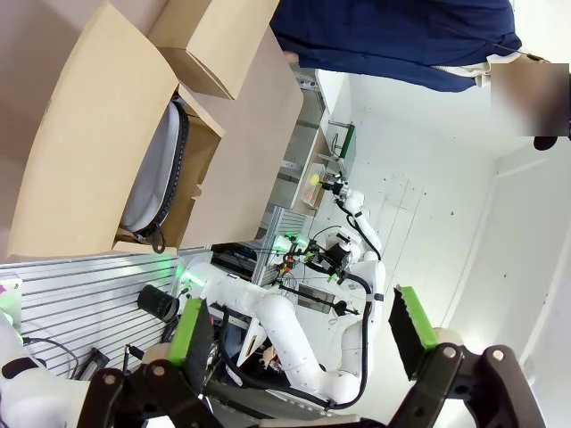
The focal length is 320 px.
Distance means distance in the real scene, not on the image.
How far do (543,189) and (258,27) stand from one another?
2972 mm

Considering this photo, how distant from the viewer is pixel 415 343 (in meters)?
0.11

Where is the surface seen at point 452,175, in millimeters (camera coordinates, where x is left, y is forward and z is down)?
(-2007, 3514, -524)

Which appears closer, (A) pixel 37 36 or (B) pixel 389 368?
(A) pixel 37 36

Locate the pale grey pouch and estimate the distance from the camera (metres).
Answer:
(151, 169), 0.441 metres

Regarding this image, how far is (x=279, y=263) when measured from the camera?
7.658 ft

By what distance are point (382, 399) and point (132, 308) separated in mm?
3467

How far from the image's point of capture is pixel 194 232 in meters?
0.76

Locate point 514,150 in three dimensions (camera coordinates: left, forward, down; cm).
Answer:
(-265.6, 304.5, -79.7)

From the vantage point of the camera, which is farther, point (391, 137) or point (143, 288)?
point (391, 137)

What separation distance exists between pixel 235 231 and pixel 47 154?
0.81 metres

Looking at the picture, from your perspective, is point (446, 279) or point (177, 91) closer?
point (177, 91)

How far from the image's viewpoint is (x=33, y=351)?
1.608 feet

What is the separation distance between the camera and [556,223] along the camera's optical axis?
194.2 cm

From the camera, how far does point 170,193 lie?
468mm

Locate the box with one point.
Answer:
[79,151]

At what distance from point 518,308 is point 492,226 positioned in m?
1.27

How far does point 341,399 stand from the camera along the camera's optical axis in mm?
884

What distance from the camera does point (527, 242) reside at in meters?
2.31
